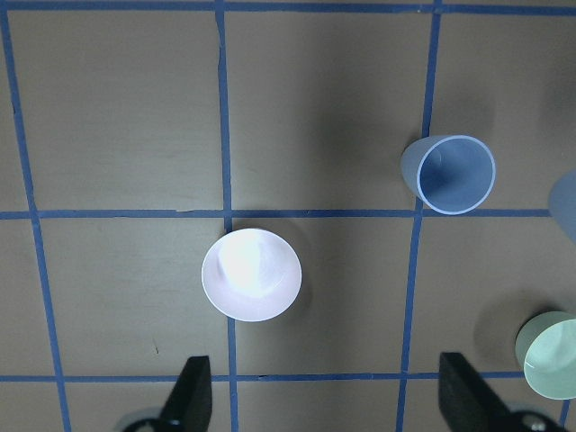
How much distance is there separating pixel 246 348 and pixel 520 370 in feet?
1.26

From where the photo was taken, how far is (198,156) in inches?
19.63

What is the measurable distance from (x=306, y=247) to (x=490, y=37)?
320 mm

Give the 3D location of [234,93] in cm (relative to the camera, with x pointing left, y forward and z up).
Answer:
(6.9, 47.9, 13.8)

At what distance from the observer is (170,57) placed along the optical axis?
465mm

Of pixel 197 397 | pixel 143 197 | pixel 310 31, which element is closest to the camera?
pixel 197 397

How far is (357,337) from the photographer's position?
57.3 cm

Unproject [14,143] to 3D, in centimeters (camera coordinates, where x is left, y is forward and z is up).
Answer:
(32.7, 48.9, 8.3)

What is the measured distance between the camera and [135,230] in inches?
20.48

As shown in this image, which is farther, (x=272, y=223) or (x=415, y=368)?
(x=415, y=368)

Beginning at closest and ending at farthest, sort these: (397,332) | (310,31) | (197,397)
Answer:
(197,397) → (310,31) → (397,332)

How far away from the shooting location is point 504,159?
506 mm

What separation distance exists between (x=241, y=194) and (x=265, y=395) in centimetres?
29.2

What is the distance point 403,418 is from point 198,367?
1.867 feet

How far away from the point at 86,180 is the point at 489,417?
1.654 ft

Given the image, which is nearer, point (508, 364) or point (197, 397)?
point (197, 397)

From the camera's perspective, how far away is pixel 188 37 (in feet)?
1.51

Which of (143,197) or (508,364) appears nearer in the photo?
(143,197)

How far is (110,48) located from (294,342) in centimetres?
42.4

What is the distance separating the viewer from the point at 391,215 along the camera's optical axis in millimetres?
525

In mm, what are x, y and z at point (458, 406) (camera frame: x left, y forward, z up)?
(-50, 128, -59)

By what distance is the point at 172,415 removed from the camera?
11.2 cm

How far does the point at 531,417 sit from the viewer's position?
10.7cm
